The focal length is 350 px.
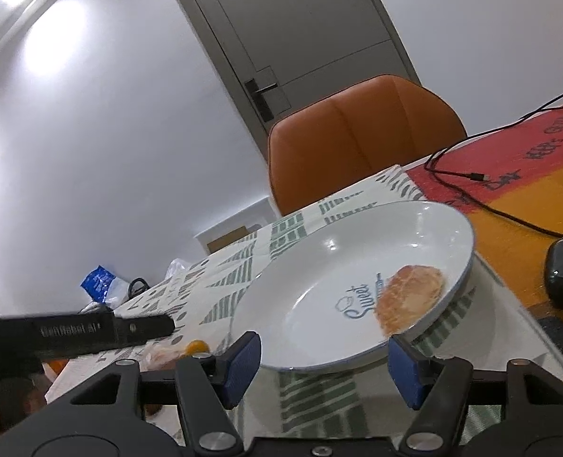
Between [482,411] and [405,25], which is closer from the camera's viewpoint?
[482,411]

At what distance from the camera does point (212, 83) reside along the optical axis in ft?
5.26

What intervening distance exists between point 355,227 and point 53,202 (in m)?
2.11

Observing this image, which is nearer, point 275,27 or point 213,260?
point 213,260

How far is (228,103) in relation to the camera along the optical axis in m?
1.63

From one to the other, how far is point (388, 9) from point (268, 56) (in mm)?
612

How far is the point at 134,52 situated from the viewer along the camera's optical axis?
5.095 feet

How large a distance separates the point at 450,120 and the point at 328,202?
387mm

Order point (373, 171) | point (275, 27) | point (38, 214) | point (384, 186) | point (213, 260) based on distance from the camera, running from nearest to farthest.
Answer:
1. point (384, 186)
2. point (213, 260)
3. point (373, 171)
4. point (275, 27)
5. point (38, 214)

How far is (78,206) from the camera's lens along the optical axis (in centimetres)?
183.3

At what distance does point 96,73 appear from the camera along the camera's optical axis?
62.52 inches

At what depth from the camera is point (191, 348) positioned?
1.013ft

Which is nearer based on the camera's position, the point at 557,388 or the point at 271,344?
the point at 557,388

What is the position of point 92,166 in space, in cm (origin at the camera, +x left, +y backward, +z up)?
(105.8, -175.5, 35.8)

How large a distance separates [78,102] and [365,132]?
1.65 meters

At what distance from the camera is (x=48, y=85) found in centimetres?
160.5

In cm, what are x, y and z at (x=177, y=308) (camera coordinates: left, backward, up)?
(14.1, -44.8, -10.4)

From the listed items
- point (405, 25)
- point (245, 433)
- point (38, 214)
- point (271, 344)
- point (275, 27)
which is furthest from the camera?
point (38, 214)

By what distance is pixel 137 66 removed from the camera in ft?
5.17

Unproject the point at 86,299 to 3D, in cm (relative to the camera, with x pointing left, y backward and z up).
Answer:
(128.9, -203.2, -43.2)

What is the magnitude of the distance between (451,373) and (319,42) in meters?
1.71

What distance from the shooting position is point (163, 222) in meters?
1.84

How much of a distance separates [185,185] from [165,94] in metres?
0.49
